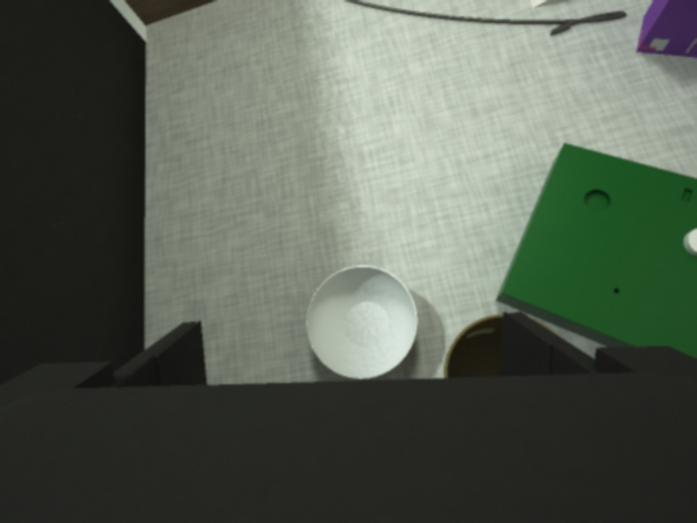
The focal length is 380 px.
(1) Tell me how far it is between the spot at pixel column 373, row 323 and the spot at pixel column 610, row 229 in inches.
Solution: approx. 8.7 in
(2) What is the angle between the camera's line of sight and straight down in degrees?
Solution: approx. 20 deg
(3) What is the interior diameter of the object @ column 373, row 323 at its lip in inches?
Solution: approx. 3.9 in
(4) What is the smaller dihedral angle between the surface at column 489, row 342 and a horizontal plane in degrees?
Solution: approx. 0 deg
